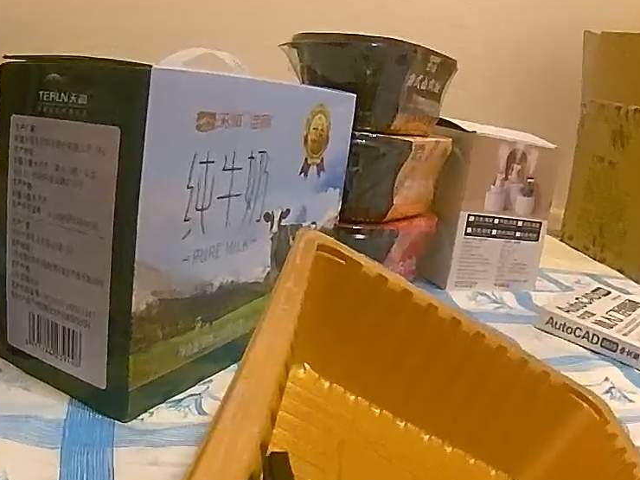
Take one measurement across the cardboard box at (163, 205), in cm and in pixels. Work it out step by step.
Real size ~ 19.4 cm
Endpoints: (140, 412), (179, 69)
Size in pixels = sqrt((179 - 140)**2 + (412 - 69)**2) = 345 px
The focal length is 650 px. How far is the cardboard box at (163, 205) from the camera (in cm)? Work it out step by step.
Depth = focal length * real size / size in pixels = 650 * 19.4 / 345 = 36.6 cm
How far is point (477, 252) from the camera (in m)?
0.685
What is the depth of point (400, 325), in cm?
32.9
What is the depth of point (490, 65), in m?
1.239
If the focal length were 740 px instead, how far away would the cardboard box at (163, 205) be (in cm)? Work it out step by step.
Depth = focal length * real size / size in pixels = 740 * 19.4 / 345 = 41.6 cm
